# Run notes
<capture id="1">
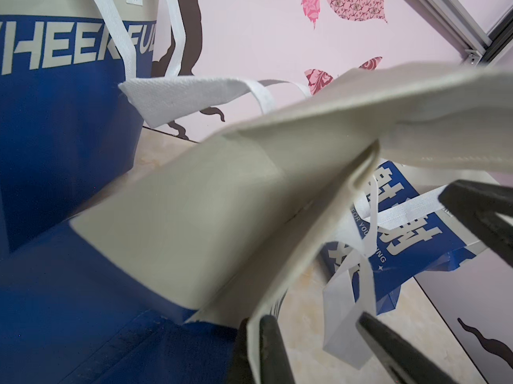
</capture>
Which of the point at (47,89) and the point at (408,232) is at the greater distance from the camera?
The point at (408,232)

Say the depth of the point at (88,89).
8.2 inches

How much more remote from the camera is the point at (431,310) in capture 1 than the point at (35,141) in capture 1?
13.8 inches

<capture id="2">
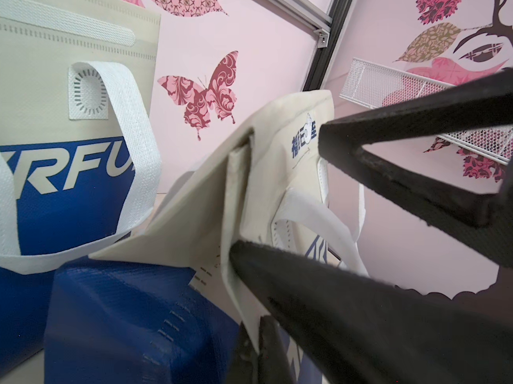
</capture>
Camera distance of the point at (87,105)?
6.5 inches

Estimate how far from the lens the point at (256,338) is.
3.3 inches

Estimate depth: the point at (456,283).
18.5 inches

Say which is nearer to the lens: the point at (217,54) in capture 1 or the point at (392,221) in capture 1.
The point at (392,221) in capture 1

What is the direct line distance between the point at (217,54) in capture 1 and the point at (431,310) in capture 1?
24.3 inches

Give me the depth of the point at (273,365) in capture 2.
2.8 inches

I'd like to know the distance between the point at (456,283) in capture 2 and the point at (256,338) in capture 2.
21.0 inches

